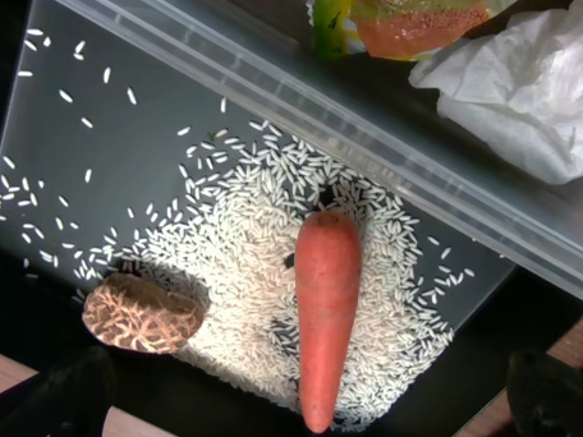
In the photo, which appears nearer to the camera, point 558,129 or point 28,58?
point 558,129

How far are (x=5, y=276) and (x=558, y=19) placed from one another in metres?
0.293

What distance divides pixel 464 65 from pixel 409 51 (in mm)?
21

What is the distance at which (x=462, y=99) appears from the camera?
0.154 metres

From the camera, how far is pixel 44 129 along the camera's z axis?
0.208 metres

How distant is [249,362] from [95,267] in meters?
0.102

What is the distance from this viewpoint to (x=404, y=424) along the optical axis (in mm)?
233

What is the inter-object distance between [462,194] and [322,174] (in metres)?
0.063

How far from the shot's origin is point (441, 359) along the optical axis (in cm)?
22.2

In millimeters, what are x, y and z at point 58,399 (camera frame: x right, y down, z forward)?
(-42, 33, 77)

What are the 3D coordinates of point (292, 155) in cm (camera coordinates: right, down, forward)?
(0.1, -2.9, 19.3)

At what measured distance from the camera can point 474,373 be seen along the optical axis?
0.198 meters

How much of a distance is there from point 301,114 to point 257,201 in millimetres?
48

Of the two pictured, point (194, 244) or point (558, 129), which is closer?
point (558, 129)

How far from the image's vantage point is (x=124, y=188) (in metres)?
0.213

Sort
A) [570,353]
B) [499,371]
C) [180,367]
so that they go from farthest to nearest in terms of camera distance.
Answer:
[180,367] → [570,353] → [499,371]

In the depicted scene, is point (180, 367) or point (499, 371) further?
point (180, 367)

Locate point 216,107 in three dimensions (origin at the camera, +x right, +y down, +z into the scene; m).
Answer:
(-0.034, -0.050, 0.191)

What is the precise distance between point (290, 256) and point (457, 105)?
106 millimetres

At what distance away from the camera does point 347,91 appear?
178 mm

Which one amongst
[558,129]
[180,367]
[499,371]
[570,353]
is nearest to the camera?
[558,129]

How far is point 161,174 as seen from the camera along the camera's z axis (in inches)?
8.15

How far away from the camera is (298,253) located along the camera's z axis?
0.609 ft
